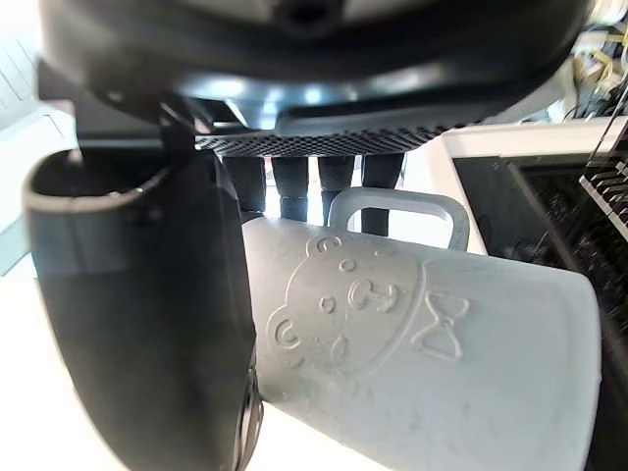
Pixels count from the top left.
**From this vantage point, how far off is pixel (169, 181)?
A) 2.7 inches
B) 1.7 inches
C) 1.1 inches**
B

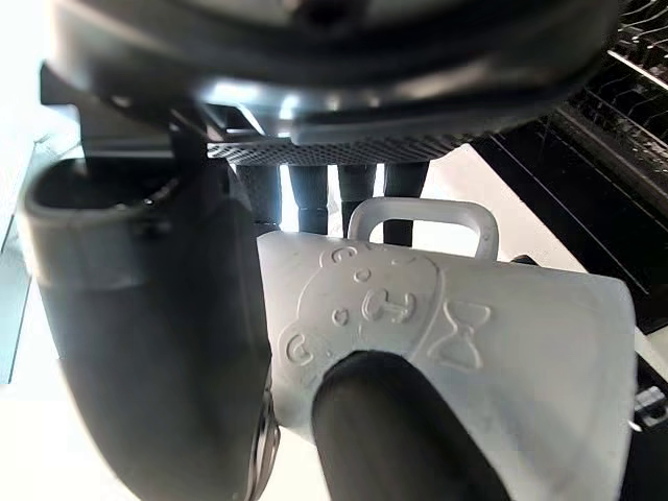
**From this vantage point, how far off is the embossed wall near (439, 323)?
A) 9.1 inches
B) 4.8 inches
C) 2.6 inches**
C

